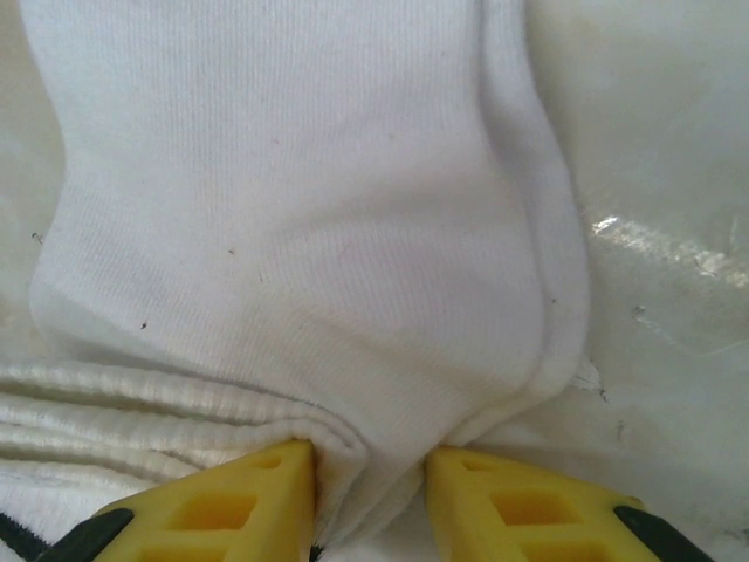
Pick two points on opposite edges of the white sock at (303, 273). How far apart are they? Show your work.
Actual size ≈ 10.7 cm
Endpoints: (34, 273), (588, 273)
Size in pixels = 588 - 34 = 554 px
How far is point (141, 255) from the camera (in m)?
0.09
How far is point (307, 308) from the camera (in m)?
0.08
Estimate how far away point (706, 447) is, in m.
0.08
